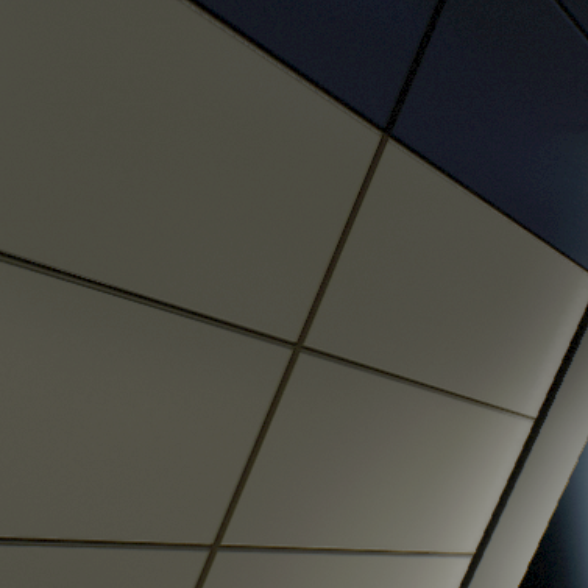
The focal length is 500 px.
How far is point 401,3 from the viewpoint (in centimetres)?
103

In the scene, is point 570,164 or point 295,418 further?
point 570,164

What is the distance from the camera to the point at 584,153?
1342 millimetres

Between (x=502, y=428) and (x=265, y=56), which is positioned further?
(x=502, y=428)

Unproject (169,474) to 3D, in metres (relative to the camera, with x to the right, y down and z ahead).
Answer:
(-0.25, 0.38, 1.06)

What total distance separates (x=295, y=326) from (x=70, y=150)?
1.71ft

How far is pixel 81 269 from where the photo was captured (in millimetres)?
915

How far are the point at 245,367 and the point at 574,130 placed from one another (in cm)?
109

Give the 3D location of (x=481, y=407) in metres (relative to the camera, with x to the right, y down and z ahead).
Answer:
(0.56, 0.34, 1.41)

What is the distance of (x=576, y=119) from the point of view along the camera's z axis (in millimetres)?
1300

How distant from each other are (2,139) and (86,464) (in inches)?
22.7

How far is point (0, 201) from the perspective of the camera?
85 cm

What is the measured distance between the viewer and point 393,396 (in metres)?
1.26

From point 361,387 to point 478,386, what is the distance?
1.34 feet

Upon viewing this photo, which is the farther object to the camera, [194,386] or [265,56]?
[194,386]

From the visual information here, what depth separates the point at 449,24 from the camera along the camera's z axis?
3.57 ft

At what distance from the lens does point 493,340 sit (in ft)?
4.47

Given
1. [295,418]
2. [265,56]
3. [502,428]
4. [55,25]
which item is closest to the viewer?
[55,25]

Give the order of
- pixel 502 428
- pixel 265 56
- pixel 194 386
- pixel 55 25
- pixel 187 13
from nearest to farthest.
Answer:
pixel 55 25
pixel 187 13
pixel 265 56
pixel 194 386
pixel 502 428

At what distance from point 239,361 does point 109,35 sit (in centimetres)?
61

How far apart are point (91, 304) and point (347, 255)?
0.52 m

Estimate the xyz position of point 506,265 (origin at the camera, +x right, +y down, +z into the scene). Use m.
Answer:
(0.59, -0.08, 1.32)

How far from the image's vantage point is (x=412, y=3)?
1043mm
